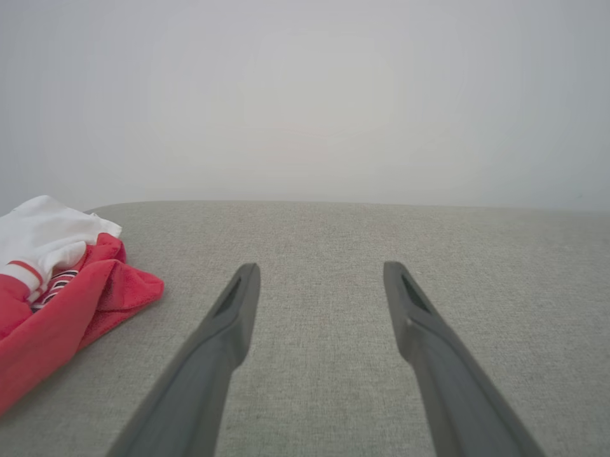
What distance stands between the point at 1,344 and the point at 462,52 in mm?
607

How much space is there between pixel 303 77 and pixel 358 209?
9.90 inches

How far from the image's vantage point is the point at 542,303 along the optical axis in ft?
0.799

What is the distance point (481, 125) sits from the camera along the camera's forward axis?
52.2 centimetres

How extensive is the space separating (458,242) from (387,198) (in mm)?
295

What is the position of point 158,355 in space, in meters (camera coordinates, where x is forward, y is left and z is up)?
(0.227, 0.102, -0.089)

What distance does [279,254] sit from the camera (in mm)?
316

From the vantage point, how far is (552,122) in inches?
20.05

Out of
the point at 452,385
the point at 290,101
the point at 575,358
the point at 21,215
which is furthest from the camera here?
the point at 290,101

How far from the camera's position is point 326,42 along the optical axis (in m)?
0.468

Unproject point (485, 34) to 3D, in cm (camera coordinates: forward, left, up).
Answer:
(44.7, -27.8, 30.1)

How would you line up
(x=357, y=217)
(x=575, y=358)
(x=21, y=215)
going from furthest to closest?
(x=357, y=217) > (x=21, y=215) > (x=575, y=358)

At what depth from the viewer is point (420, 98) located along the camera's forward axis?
1.653 feet

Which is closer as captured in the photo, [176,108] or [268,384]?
[268,384]

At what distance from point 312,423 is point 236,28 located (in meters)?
0.515

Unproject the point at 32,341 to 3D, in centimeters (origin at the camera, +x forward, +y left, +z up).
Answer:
(17.9, 15.1, -6.3)

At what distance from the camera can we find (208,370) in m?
0.070

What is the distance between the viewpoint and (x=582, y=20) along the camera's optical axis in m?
0.424

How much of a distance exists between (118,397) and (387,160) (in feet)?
1.666

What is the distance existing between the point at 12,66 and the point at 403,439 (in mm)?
745

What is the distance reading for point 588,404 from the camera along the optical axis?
178 mm

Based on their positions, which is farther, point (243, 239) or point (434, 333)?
point (243, 239)

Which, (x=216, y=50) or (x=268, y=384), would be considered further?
(x=216, y=50)
